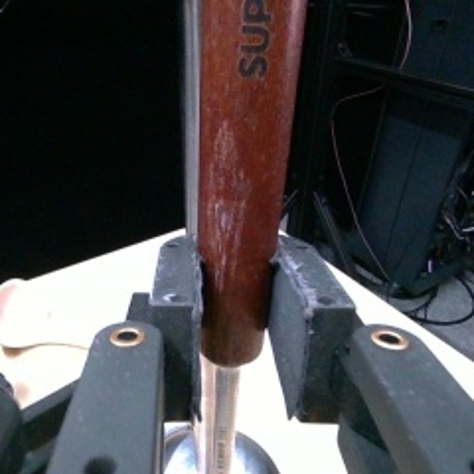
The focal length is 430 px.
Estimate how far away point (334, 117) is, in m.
1.419
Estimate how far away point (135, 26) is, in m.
1.066
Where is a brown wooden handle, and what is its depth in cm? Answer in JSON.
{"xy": [251, 28], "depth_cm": 6.8}
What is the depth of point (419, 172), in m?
1.274
